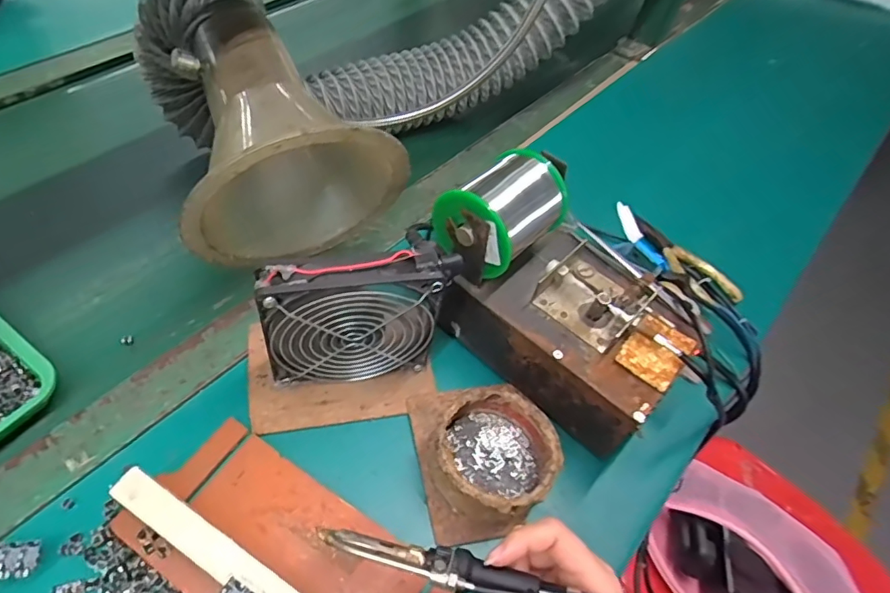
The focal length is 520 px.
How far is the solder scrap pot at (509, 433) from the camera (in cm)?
36.8
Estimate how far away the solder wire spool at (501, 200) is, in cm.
39.1
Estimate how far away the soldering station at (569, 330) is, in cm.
41.0
